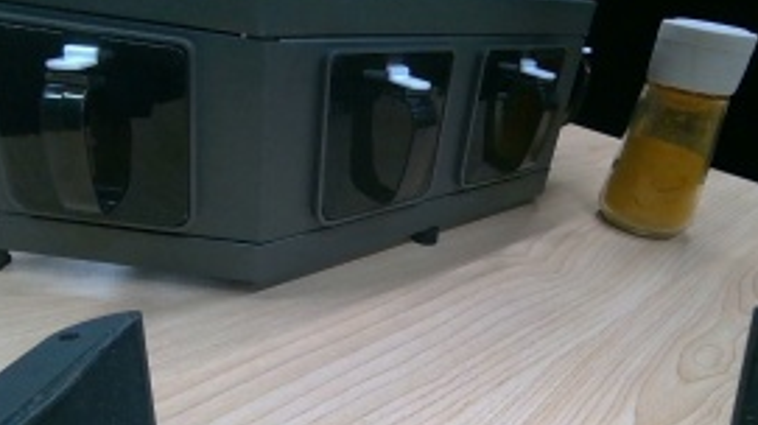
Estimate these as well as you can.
- What width must the gripper clear to close on the white cap?
- 5.3 cm
- Compute the depth of the white cap in camera coordinates.
- 37.0 cm
